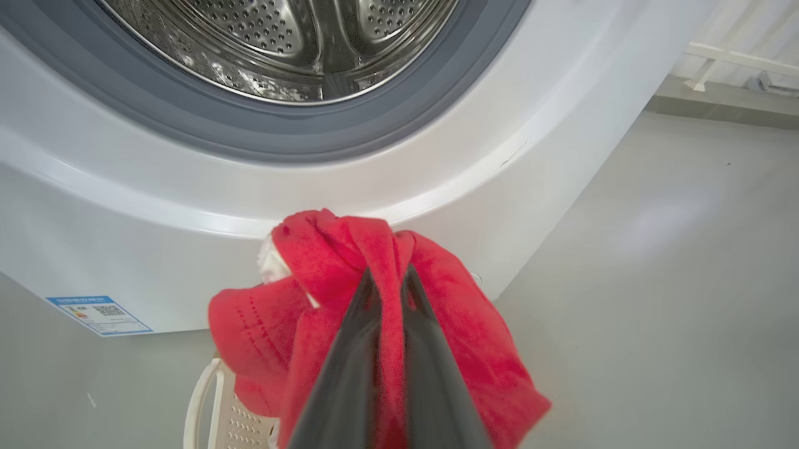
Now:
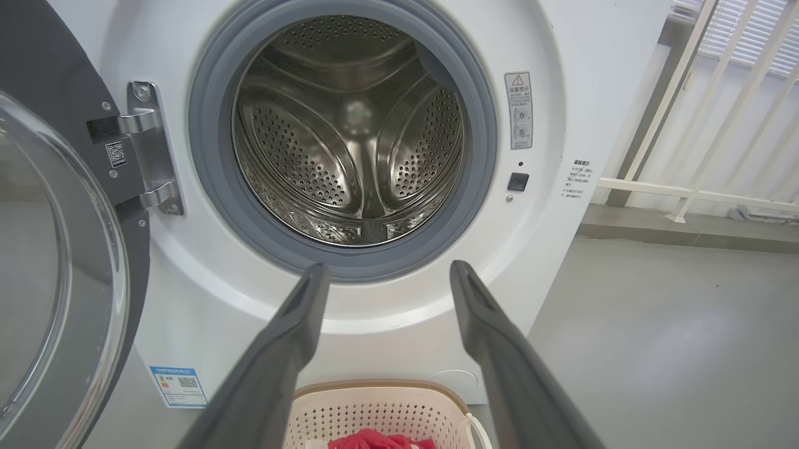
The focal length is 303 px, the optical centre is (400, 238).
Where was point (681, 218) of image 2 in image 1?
[702, 85]
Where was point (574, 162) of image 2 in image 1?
out of view
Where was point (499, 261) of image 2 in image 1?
[544, 117]
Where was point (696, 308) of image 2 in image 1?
[701, 187]
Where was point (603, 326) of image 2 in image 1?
[608, 208]
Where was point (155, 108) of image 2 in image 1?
out of view
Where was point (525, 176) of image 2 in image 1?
out of view
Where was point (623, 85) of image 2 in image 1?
out of view
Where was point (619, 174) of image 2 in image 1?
hidden
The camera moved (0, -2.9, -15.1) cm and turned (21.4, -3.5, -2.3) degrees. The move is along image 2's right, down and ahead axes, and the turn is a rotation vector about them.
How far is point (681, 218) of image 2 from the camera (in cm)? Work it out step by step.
In image 1: (702, 85)
Lens distortion: too large to triangulate
Depth by eye ≈ 139.0 cm
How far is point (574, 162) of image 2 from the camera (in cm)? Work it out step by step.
In image 1: out of view, so can't triangulate
Depth by eye ≈ 32.8 cm
